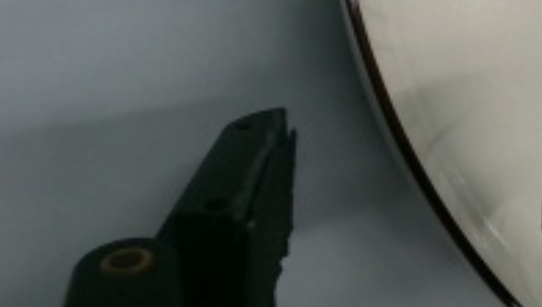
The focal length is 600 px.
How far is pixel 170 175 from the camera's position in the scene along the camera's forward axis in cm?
10.7

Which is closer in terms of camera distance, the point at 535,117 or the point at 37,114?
the point at 37,114

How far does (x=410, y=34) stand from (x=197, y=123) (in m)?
0.043

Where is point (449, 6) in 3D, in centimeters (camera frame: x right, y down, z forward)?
(3.7, -3.0, 11.8)

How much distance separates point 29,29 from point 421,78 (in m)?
0.068

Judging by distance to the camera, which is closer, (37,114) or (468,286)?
(37,114)

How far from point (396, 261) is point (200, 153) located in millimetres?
44

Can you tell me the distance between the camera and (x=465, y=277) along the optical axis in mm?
123

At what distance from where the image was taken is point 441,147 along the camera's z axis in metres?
0.111

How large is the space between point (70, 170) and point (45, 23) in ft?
0.080

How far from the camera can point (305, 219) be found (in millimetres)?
114

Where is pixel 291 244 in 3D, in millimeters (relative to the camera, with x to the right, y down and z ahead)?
(4, 17, 112)

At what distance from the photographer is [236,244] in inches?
2.62

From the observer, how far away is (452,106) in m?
0.114

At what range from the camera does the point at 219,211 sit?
2.62 inches

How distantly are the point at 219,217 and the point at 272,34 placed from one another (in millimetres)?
57

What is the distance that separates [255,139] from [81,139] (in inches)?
1.40

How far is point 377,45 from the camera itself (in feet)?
0.357

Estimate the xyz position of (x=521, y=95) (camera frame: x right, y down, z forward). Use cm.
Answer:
(5.4, -1.2, 12.2)

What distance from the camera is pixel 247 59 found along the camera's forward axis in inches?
4.44
